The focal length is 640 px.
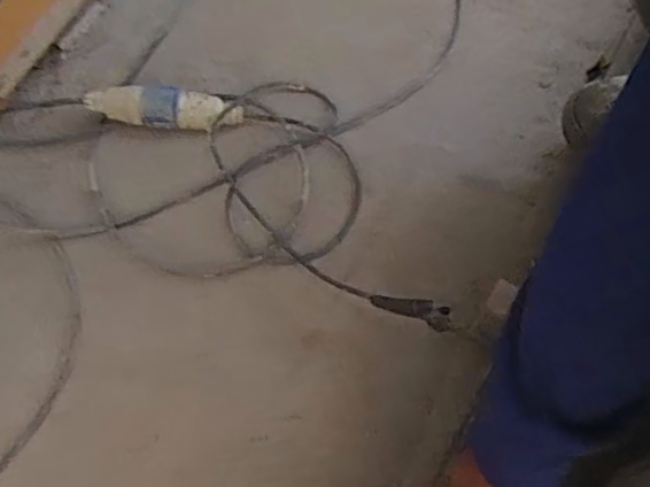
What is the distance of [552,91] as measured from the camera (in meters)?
0.800

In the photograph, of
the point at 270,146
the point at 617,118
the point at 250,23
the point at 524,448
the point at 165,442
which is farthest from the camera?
the point at 250,23

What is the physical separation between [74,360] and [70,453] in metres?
0.098

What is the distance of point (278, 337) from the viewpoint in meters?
0.708

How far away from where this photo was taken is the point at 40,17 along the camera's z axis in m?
0.791

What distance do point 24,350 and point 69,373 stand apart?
56 mm

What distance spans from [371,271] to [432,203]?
11.4 cm

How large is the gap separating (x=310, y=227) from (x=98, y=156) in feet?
0.938

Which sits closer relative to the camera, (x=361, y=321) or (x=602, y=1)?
(x=361, y=321)

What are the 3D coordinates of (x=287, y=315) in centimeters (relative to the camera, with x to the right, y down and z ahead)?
(-4.1, 8.0, 71.1)

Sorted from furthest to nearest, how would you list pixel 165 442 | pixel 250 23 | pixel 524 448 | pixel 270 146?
1. pixel 250 23
2. pixel 270 146
3. pixel 165 442
4. pixel 524 448

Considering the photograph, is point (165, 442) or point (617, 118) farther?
point (165, 442)

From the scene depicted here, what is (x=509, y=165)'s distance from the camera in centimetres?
77.1

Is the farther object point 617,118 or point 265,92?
point 265,92

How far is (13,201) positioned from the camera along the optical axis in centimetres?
79.5

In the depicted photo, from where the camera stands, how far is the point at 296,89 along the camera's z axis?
0.818 metres

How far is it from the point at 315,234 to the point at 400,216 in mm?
102

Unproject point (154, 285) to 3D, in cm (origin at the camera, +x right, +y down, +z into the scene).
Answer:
(-19.2, 4.7, 71.9)

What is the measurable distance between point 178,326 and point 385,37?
555 millimetres

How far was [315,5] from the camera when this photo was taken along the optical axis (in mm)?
960

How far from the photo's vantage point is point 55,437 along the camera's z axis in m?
0.676

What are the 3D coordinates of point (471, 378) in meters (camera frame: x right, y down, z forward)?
(0.156, 0.144, 0.684)

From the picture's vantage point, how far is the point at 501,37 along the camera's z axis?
32.42 inches
